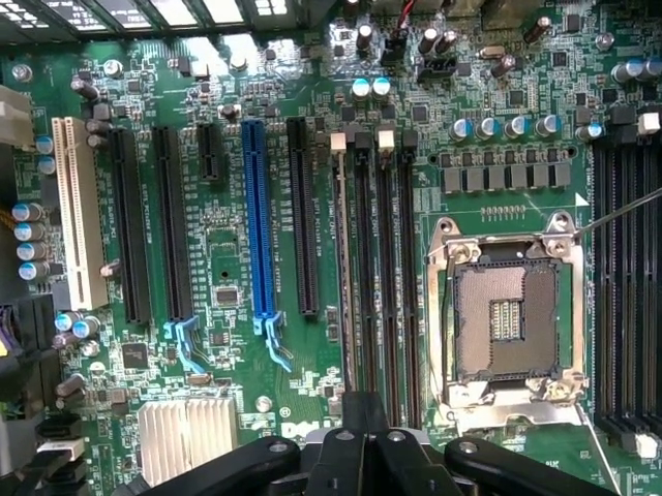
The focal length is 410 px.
Q: depth of the spot at x=527, y=29
In millimeters, please. Format: JSON
A: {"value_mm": 189}
Q: i need the depth for the spot at x=131, y=59
In millimeters, please. Format: JSON
A: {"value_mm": 189}
Q: Distance between the spot at x=71, y=78 and the spot at x=527, y=29 please
In millimeters, please. Format: JSON
A: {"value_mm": 215}
Q: How far away does the spot at x=399, y=176 sit from the point where this was shot (millimeters)? Format: JSON
A: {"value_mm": 190}
Q: camera to the ram @ x=342, y=269 distance pls
In millimeters, please. Format: JSON
A: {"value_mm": 196}
Q: How far away does the spot at x=71, y=78 sit from the point where this was shot (millimeters)? Format: JSON
A: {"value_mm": 189}
